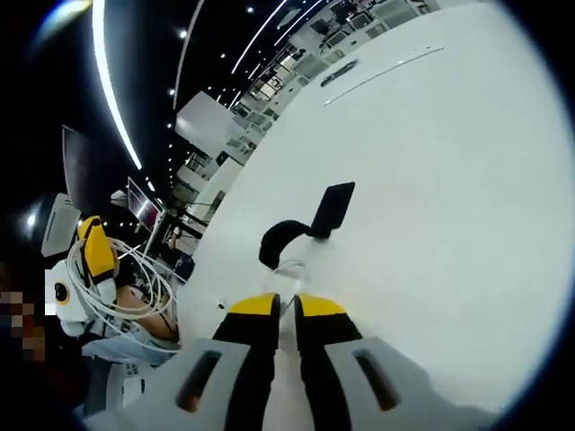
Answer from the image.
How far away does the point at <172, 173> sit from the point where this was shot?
532.1 centimetres
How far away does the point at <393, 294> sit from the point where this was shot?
10.4 centimetres
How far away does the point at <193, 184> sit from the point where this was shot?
542.5 centimetres
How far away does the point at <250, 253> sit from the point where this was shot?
30.4 centimetres
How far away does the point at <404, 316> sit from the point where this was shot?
8.9 centimetres
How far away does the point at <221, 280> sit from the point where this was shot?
34.2 centimetres
